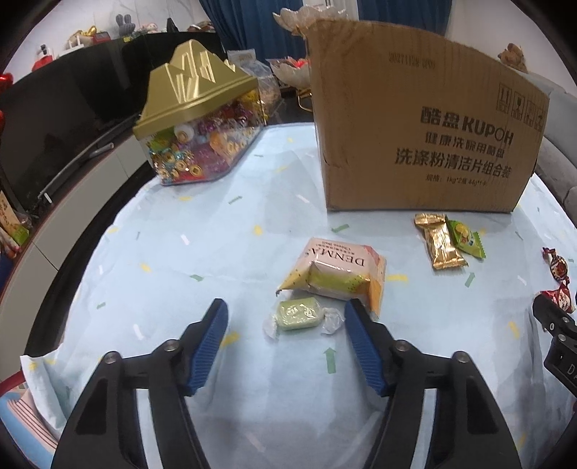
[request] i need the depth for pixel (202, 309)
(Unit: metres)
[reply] 0.139 metres.
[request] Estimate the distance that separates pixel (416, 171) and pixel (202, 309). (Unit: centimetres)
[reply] 18.6 centimetres.
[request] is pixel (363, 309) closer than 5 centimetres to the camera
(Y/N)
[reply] N.
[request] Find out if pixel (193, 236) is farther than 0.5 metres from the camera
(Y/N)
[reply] N.
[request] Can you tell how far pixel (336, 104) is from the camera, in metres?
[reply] 0.114 metres.
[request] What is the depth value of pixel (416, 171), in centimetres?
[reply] 14.2 centimetres.
